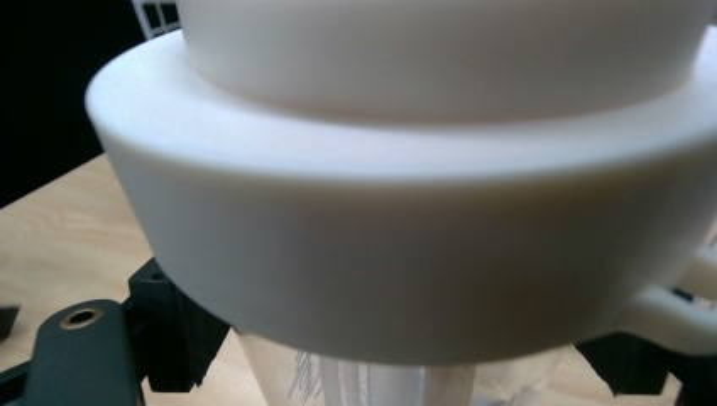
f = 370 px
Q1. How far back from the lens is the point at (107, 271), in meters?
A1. Seen from the camera, the point at (107, 271) lies at a depth of 0.321 meters.

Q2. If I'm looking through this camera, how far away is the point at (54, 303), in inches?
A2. The camera is separated from the point at (54, 303) by 11.7 inches.

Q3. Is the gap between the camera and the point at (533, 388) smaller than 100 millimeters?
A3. no

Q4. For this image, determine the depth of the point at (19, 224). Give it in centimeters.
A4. The camera sees the point at (19, 224) at a depth of 39.2 centimeters.

